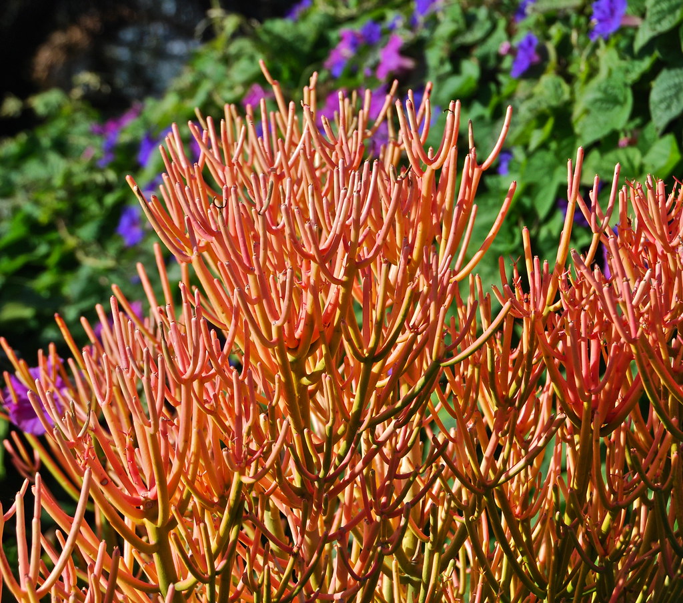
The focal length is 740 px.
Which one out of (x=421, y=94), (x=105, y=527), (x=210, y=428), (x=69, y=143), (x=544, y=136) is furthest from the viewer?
(x=69, y=143)

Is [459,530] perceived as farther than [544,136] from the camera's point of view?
No

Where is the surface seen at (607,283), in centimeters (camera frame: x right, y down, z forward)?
(36, -2, 100)

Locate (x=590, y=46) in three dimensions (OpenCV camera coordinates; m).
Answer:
(0.76, -0.78, 2.27)

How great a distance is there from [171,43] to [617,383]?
8.14 meters

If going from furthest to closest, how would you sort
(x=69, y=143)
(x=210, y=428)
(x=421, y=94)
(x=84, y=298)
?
(x=69, y=143) → (x=84, y=298) → (x=421, y=94) → (x=210, y=428)

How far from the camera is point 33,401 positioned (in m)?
0.85

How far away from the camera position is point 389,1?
3.42 m

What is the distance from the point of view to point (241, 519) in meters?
0.90

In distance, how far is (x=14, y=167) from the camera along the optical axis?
5.07 meters

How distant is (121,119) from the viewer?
5.14m

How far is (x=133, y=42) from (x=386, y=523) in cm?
810

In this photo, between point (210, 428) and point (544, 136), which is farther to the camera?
point (544, 136)

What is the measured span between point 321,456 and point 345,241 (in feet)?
1.05

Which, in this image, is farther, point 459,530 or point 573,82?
point 573,82

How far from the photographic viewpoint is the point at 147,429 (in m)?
0.86

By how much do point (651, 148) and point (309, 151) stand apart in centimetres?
118

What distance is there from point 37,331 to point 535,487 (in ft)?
9.66

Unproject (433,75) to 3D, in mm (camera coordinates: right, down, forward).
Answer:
(341, -835, 2736)

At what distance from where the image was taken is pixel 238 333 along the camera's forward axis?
1012mm

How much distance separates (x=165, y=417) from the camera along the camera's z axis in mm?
1043

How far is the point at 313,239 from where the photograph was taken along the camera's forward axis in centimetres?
88

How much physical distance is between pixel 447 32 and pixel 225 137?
1725 millimetres
